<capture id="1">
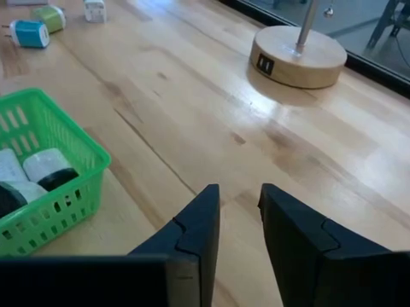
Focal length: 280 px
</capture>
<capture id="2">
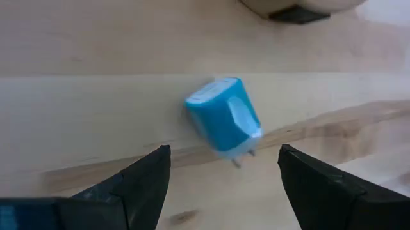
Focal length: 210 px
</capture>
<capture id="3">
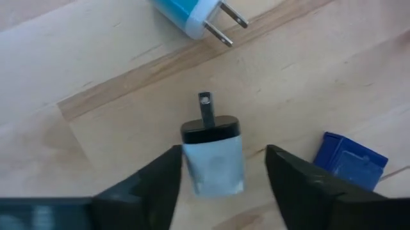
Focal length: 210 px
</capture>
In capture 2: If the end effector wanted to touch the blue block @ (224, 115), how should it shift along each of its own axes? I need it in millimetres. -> Travel 2 millimetres left, 24 millimetres up and 7 millimetres back.
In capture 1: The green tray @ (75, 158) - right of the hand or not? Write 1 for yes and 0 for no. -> 0
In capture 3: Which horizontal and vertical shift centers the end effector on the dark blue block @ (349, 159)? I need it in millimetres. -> 70 millimetres right and 7 millimetres down to line up with the dark blue block @ (349, 159).
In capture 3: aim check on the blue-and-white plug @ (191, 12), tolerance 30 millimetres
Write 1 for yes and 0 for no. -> 0
